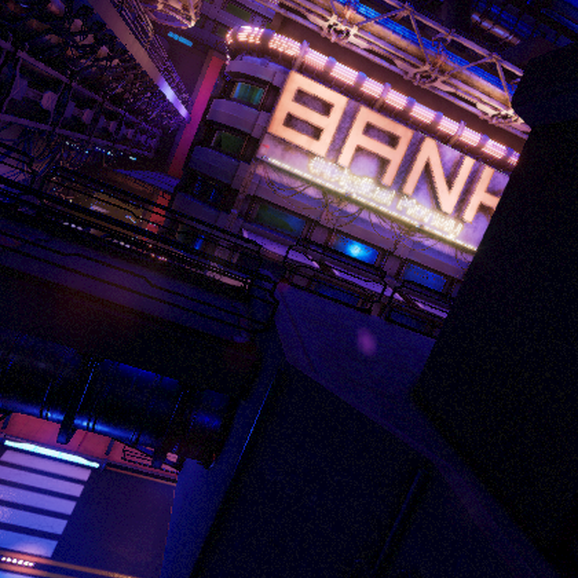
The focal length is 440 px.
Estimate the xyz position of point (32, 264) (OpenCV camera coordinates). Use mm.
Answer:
(-4272, -442, 7550)

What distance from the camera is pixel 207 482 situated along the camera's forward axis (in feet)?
25.6

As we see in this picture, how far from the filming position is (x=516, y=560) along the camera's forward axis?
11.8ft

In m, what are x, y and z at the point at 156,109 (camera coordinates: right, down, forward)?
(-9.58, -13.09, 31.15)

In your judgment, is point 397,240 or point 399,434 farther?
point 397,240

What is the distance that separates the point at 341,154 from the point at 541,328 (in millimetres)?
19613

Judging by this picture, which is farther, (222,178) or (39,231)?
(222,178)

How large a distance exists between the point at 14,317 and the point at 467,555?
6175 mm

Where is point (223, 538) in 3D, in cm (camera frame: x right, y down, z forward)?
(-83, 319, 611)

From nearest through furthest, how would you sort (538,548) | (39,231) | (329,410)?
(538,548), (329,410), (39,231)

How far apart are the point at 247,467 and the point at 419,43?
20.8m

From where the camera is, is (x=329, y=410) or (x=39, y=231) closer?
(x=329, y=410)

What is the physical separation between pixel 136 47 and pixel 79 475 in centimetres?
1975

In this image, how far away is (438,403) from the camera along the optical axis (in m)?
6.25

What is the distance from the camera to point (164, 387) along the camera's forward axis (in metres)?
7.46

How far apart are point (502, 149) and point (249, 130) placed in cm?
1492

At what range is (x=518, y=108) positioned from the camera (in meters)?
6.22

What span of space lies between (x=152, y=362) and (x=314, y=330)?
2831mm

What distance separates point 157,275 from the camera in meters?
9.82

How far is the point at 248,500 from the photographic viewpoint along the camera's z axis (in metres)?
5.93

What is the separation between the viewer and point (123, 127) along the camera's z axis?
29452 mm

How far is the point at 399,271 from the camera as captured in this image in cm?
2738

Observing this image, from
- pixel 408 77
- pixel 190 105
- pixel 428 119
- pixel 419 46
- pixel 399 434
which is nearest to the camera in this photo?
pixel 399 434
